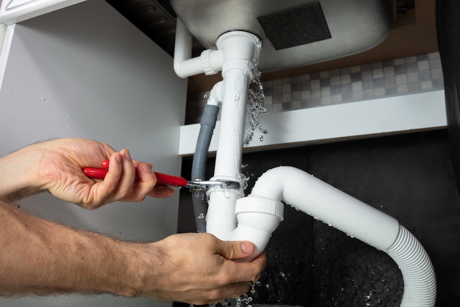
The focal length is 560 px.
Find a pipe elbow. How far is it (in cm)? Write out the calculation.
Position in the image: (256, 221)
Edges: (245, 260), (265, 198)
Size in the image = √((265 − 245)² + (260 − 198)²) = 65 px
True size ≈ 7.7 cm
Depth = focal length × true size / size in the image = 560 × 7.7 / 65 = 66.3 cm
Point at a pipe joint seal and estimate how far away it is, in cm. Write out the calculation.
Position in the image: (260, 206)
Edges: (236, 203), (284, 209)
Size in the image = √((284 − 236)² + (209 − 203)²) = 48 px
True size ≈ 5.7 cm
Depth = focal length × true size / size in the image = 560 × 5.7 / 48 = 66.5 cm
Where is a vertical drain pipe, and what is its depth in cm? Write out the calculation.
Position in the image: (232, 128)
Edges: (221, 238), (241, 33)
Size in the image = √((241 − 221)² + (238 − 33)²) = 206 px
True size ≈ 29.3 cm
Depth = focal length × true size / size in the image = 560 × 29.3 / 206 = 79.7 cm
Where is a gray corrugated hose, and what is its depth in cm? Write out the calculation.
Position in the image: (201, 163)
Edges: (196, 230), (208, 104)
Size in the image = √((208 − 196)² + (230 − 104)²) = 127 px
True size ≈ 19.4 cm
Depth = focal length × true size / size in the image = 560 × 19.4 / 127 = 85.5 cm
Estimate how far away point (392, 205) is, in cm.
92.9
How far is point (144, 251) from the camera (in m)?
0.591
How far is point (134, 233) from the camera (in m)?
0.891
